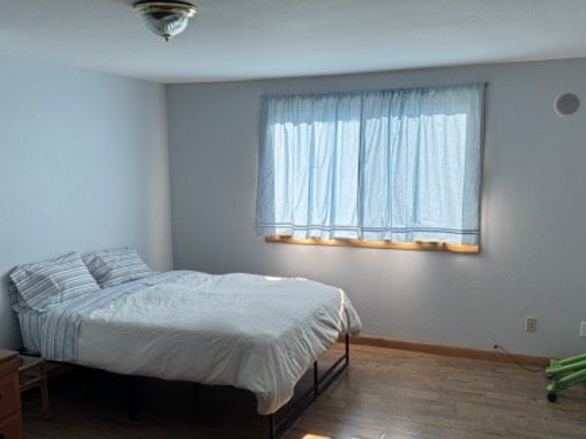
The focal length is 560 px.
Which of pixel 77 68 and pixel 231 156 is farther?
pixel 231 156

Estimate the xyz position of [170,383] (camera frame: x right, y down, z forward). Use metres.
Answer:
(-0.92, 1.23, 4.16)

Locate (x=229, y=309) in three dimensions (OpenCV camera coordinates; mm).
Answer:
(-414, 588, 3623)

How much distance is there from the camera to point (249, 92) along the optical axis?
5120mm

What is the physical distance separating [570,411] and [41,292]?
3.64 m

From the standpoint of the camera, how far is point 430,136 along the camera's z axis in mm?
4467

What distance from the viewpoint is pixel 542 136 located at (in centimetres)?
421

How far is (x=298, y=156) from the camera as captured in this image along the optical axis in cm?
495

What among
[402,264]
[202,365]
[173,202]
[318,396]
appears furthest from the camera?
[173,202]

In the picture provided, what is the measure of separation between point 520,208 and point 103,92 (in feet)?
11.5

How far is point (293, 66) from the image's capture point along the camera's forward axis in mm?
4367

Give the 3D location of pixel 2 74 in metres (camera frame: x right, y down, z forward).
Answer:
(-1.96, -0.97, 3.80)

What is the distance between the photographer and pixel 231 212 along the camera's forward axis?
17.5 feet

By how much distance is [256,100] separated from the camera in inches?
201

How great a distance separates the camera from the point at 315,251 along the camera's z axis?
5050 mm

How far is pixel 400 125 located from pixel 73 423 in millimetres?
3232

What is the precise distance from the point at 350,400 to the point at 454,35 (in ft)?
7.96

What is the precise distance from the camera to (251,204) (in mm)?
5251

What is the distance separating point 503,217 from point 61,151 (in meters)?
3.46

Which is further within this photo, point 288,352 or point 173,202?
point 173,202

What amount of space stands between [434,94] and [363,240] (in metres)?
1.33

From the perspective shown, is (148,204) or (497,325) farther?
(148,204)

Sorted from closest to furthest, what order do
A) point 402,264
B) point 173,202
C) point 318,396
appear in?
point 318,396 → point 402,264 → point 173,202
